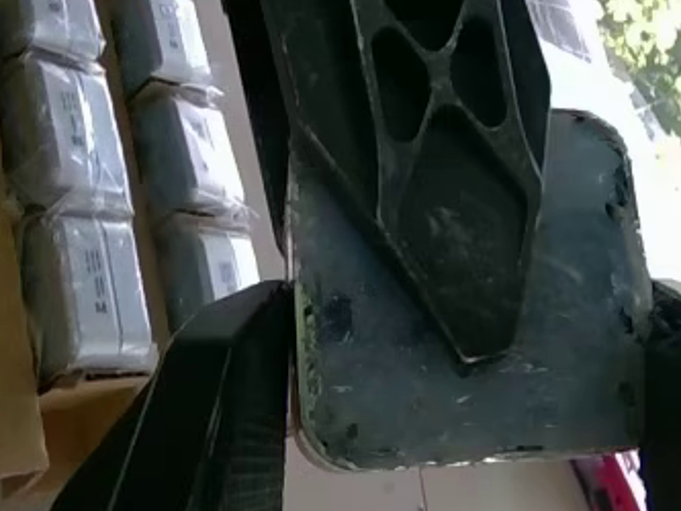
**Question:** hey which is further back, the spot at pixel (446,391) or the spot at pixel (64,217)
Use a full sentence.
**Answer:** Of the spot at pixel (446,391) and the spot at pixel (64,217), the more remote from the camera is the spot at pixel (64,217).

**Question:** hey which is further back, the spot at pixel (166,70) or the spot at pixel (367,305)
Use a full sentence.
**Answer:** Of the spot at pixel (166,70) and the spot at pixel (367,305), the more remote from the camera is the spot at pixel (166,70).

**Question:** How far apart are the spot at pixel (446,391) and the spot at pixel (64,217) in real space, point to point? Use a full sentence.
**Answer:** A straight line from the spot at pixel (446,391) to the spot at pixel (64,217) would be 16.2cm long.

**Question:** What is the Euclidean distance between the spot at pixel (166,70) and the spot at pixel (367,305)? Use a full sentence.
**Answer:** The actual distance between the spot at pixel (166,70) and the spot at pixel (367,305) is close to 20.1cm.

**Question:** How far does the spot at pixel (160,389) sit from the spot at pixel (348,354)? Use a full sentence.
**Answer:** The spot at pixel (348,354) and the spot at pixel (160,389) are 2.2cm apart.

**Question:** What depth would a depth sensor at the camera report for the spot at pixel (348,354)? Use a full sentence.
**Answer:** The spot at pixel (348,354) appears at a camera distance of 9.0cm.

